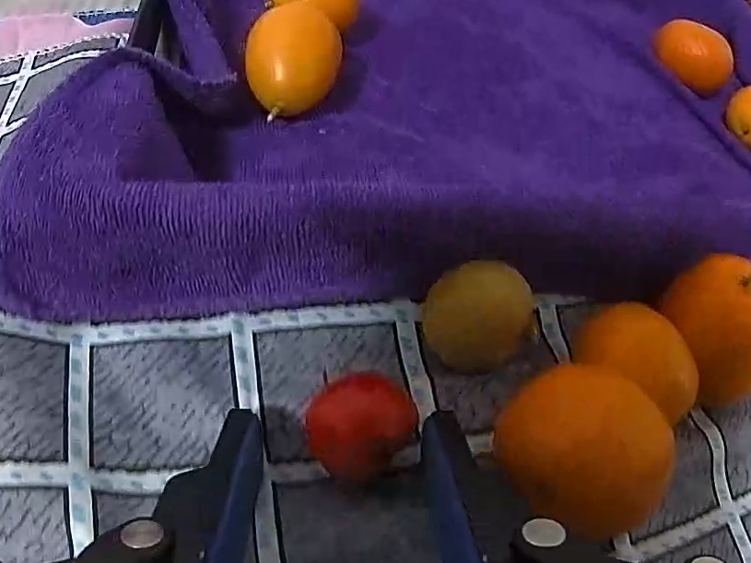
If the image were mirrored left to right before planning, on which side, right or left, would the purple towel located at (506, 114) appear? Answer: Left.
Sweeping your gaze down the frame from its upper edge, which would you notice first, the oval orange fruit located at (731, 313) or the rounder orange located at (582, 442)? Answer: The oval orange fruit.
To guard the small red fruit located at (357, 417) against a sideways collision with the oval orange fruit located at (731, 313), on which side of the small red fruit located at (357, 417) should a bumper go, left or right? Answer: Right.
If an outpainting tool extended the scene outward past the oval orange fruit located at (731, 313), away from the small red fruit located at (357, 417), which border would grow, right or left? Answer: Right.
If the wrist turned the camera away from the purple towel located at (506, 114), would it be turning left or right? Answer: Left.
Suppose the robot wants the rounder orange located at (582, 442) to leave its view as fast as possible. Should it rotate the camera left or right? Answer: Left.
